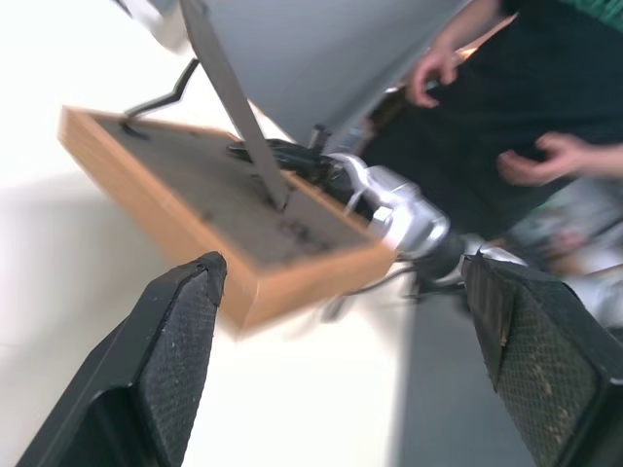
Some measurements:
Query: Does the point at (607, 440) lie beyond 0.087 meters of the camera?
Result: No
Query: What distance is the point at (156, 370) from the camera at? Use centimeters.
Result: 6.2 centimeters
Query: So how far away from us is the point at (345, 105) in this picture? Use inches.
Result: 37.3 inches
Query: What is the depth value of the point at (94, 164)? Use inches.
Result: 7.4 inches
